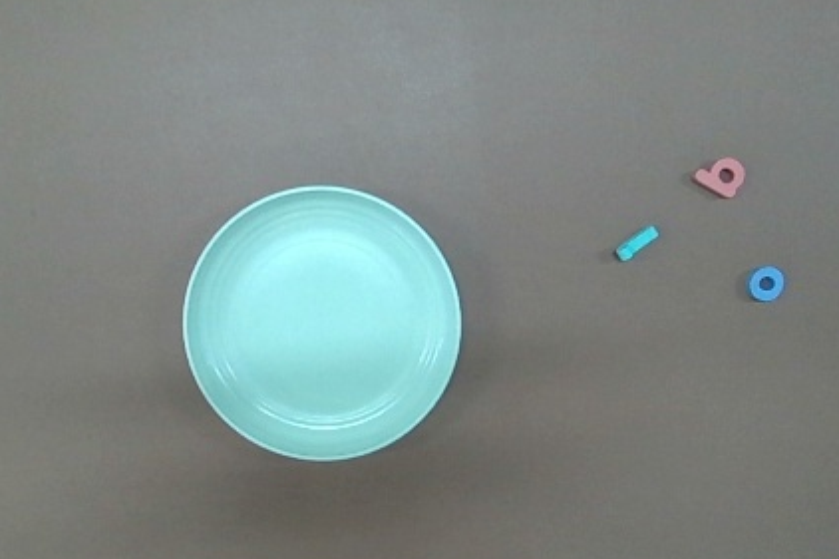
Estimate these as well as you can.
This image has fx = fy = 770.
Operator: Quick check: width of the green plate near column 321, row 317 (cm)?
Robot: 19.6 centimetres
